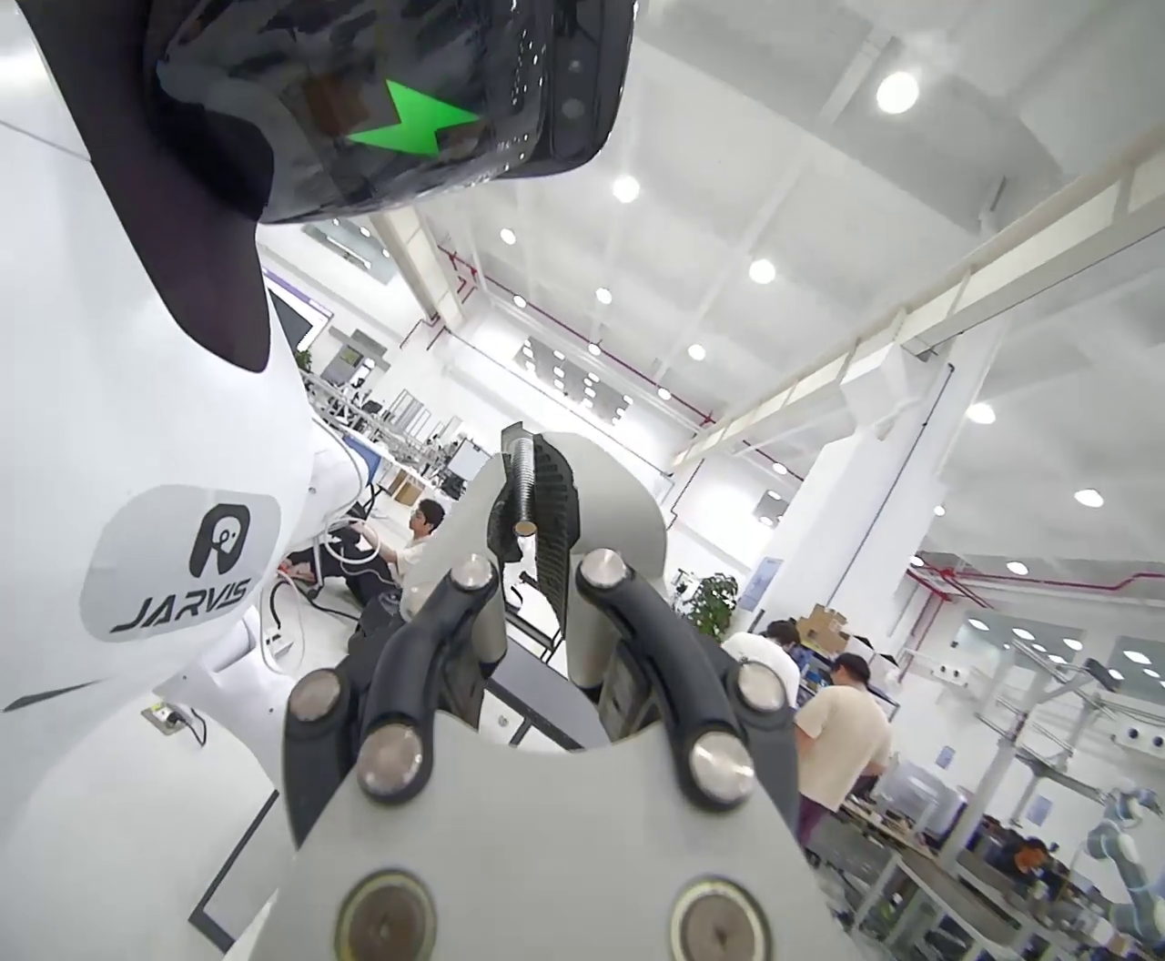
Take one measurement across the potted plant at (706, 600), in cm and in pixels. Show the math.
True span ~ 51.2 cm
Endpoints: (692, 594), (733, 612)
Apparent span = sqrt((733 - 692)**2 + (612 - 594)**2) = 45 px
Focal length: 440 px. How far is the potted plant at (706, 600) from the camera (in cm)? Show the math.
Distance = focal length * true span / apparent span = 440 * 51.2 / 45 = 500.6 cm
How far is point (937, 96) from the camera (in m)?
2.737
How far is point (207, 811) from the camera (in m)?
1.212
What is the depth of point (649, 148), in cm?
420.8
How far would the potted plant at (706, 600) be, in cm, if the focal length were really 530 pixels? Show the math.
Distance = focal length * true span / apparent span = 530 * 51.2 / 45 = 603.0 cm
